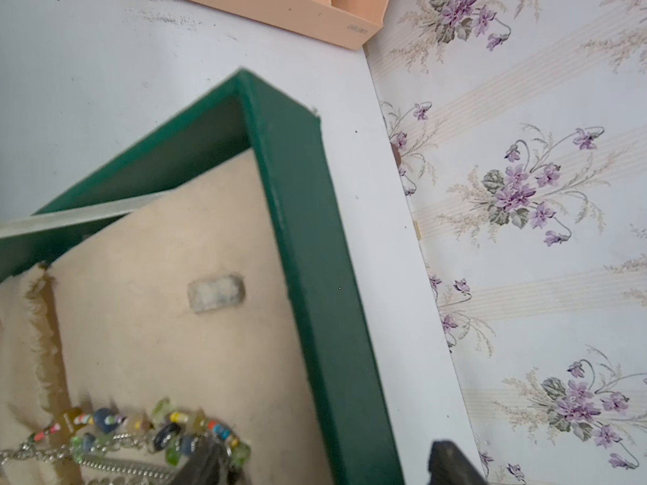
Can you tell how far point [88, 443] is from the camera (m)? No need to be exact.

0.12 m.

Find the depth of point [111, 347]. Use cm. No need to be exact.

12 cm.

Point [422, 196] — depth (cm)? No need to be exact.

47 cm.

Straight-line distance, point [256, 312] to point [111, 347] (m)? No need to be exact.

0.06 m.

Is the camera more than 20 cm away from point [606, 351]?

Yes.

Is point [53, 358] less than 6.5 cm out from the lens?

No.

